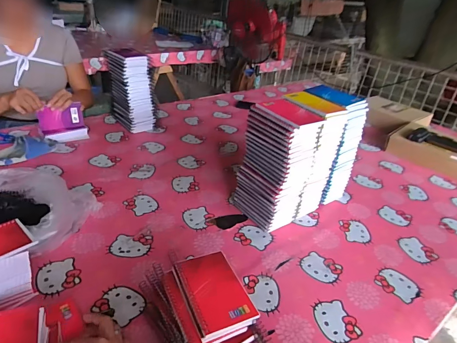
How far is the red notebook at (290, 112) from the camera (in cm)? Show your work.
Edge pixels: (256, 104), (324, 120)
Actual size ≈ 14.4 cm
Size in pixels = √((324 - 256)² + (120 - 104)²) = 70 px
Focal length ≈ 320 px
Distance from the camera = focal length · actual size / size in pixels = 320 · 14.4 / 70 = 65.8 cm
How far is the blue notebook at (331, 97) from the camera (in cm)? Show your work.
Edge pixels: (307, 88), (365, 107)
Actual size ≈ 14.7 cm
Size in pixels = √((365 - 307)² + (107 - 88)²) = 61 px
Distance from the camera = focal length · actual size / size in pixels = 320 · 14.7 / 61 = 77.1 cm
